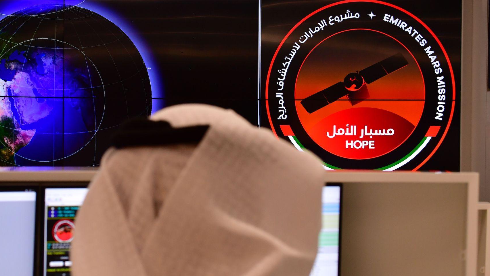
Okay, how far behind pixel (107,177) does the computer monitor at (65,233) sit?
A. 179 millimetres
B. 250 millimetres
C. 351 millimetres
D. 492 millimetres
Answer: B
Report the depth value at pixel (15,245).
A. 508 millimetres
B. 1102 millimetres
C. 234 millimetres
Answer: B
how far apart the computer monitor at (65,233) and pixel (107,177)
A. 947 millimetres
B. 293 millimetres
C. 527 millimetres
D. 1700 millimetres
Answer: B
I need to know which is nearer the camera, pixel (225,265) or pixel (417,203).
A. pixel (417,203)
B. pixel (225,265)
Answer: B
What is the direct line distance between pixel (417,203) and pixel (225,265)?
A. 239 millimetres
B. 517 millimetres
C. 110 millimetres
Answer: B
